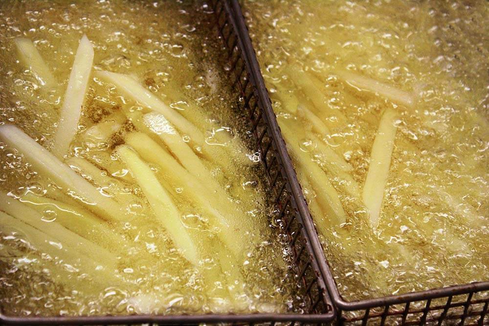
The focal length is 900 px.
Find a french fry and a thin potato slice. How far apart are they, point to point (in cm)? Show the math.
French fry: pixel (196, 192), depth ≈ 51.7 cm
Thin potato slice: pixel (74, 97), depth ≈ 54.6 cm
Gap in the image plane ≈ 9.5 cm
Depth gap = 54.6 - 51.7 = 2.9 cm
Distance = sqrt(gap in the image plane^2 + depth gap^2) = sqrt(9.5^2 + 2.9^2) = 9.9 cm
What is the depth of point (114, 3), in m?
0.616
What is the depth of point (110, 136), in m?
0.537
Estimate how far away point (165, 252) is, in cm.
49.3
